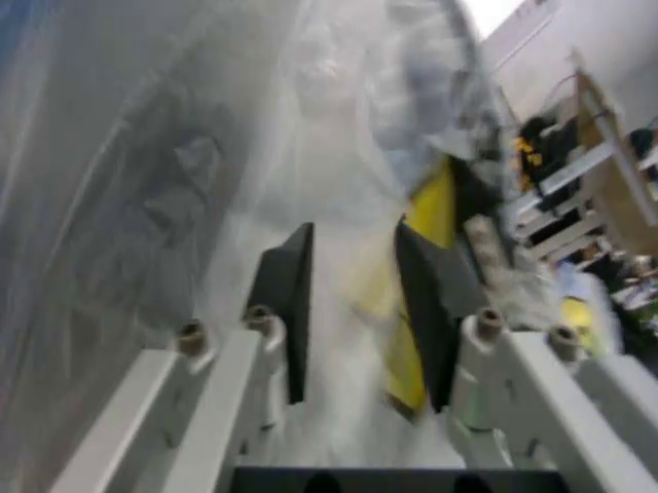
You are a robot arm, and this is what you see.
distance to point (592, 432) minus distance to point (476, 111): -115 mm
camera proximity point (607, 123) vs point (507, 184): Point (507, 184)
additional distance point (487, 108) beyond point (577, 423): 112 mm
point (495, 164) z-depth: 177 mm
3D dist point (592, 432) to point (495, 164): 139 mm
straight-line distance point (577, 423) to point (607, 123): 1592 mm
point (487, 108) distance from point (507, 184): 32 mm
